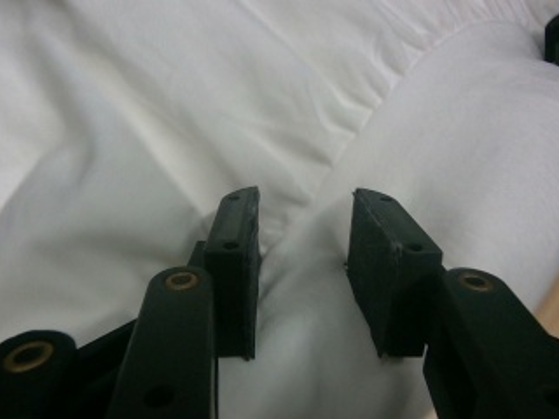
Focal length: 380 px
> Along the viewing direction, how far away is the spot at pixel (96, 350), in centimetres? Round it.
6 cm
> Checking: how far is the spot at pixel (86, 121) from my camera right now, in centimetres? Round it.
15 cm
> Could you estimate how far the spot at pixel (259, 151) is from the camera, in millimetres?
166 mm
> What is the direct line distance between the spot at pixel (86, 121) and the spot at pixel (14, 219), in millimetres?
46 mm
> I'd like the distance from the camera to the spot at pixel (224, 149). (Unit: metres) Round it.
0.16 m
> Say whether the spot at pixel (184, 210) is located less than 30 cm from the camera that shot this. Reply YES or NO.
YES
